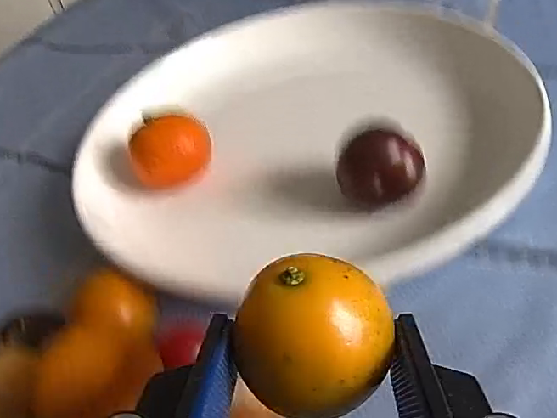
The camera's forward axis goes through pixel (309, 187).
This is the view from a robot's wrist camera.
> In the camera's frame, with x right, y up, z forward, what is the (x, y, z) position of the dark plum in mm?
(28, 13, 222)
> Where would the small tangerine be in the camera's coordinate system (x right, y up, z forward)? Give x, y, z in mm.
(-75, 25, 262)
